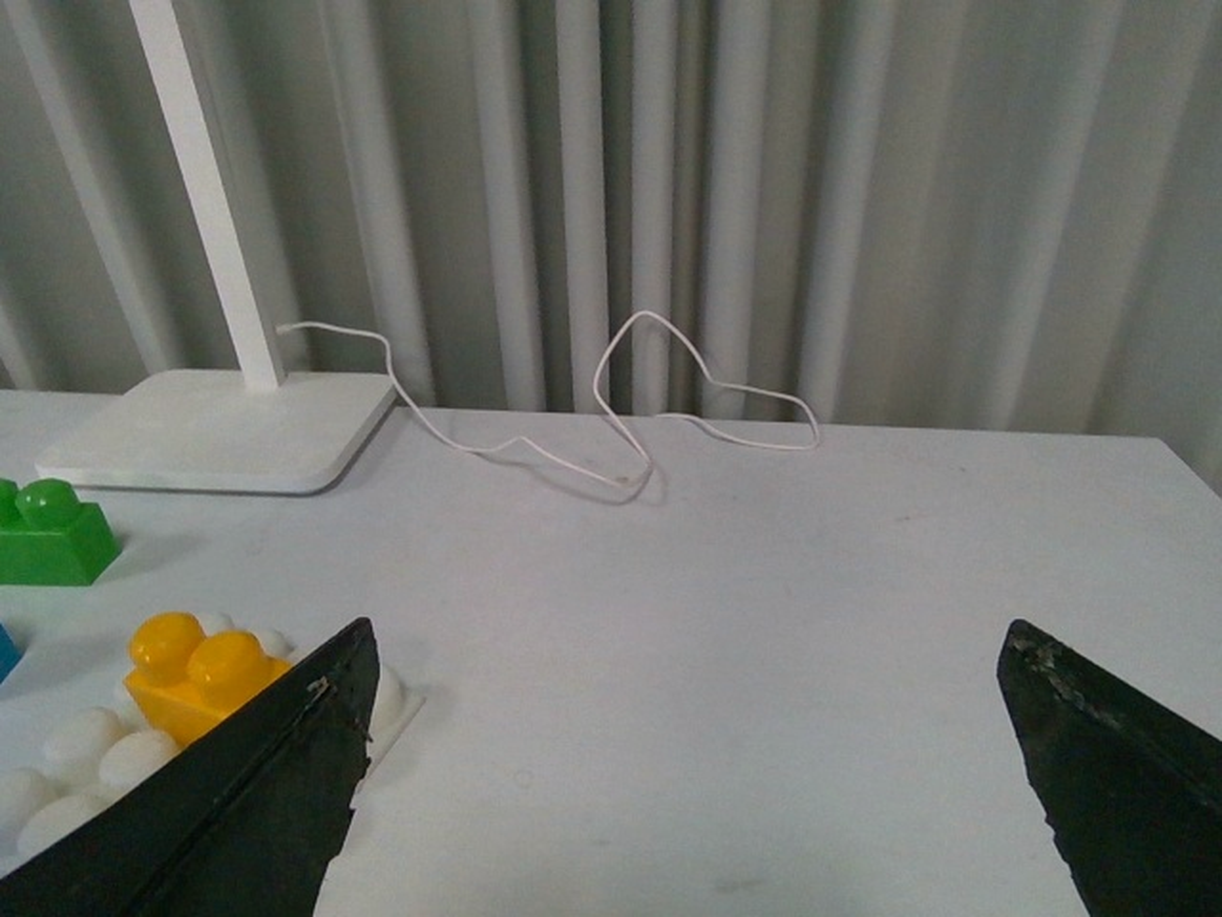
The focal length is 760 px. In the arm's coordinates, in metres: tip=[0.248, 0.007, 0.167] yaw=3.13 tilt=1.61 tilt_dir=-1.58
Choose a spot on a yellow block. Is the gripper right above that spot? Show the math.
Yellow block: at (195, 673)
Spot straight below the gripper: below the image
Error right in the image ≈ -0.164 m
Error up in the image ≈ 0.130 m
Image right, in the arm's axes = (cos(yaw), sin(yaw)) = (cos(3.13), sin(3.13)) = (-1.000, 0.012)
Image up, in the arm's axes = (-sin(yaw), cos(yaw)) = (-0.012, -1.000)
Move = error right * image right + error up * image up = -0.164 * (-1.000, 0.012) + 0.130 * (-0.012, -1.000) = (0.162, -0.132) m
Goal = tip + move = (0.248, 0.007) + (0.162, -0.132) = (0.410, -0.125) m
Distance to move = sqrt(0.162^2 + (-0.132)^2) = 0.209 m
Lined up (within 0.02 m)? 0.209 >= 0.02, so no
